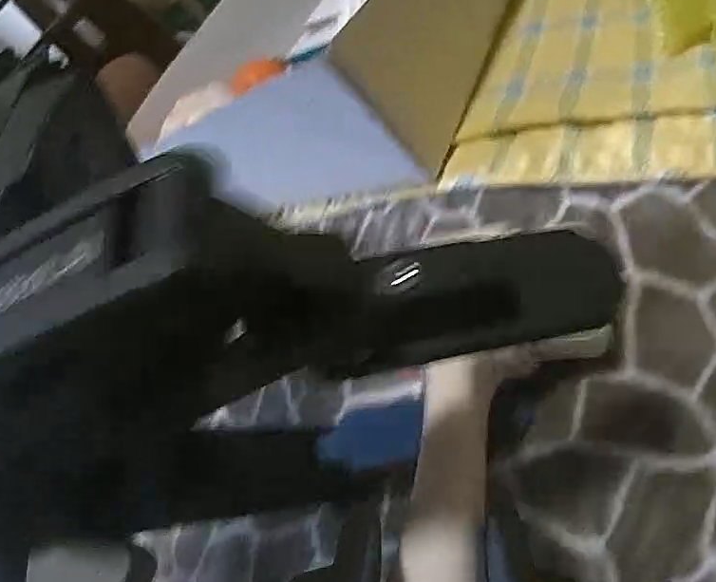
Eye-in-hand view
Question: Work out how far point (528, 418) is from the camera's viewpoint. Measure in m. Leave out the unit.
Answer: 0.160

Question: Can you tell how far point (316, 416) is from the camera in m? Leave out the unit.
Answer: 0.210

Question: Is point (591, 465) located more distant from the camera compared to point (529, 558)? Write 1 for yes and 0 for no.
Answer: 1

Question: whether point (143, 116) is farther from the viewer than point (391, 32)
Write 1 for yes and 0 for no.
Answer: 1

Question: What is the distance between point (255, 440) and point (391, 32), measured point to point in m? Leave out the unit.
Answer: 0.154

